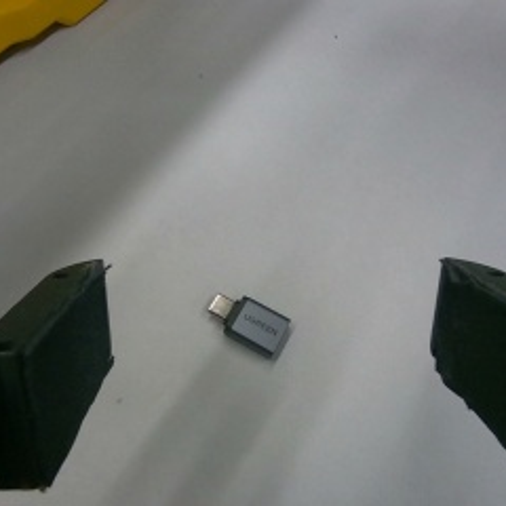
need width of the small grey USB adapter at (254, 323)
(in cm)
1.4 cm
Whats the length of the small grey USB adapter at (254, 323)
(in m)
0.027 m
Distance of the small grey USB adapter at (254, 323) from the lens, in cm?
15.3 cm
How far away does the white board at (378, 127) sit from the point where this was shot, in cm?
20.6 cm
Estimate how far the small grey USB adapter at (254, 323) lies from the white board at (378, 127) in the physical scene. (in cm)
11.2 cm
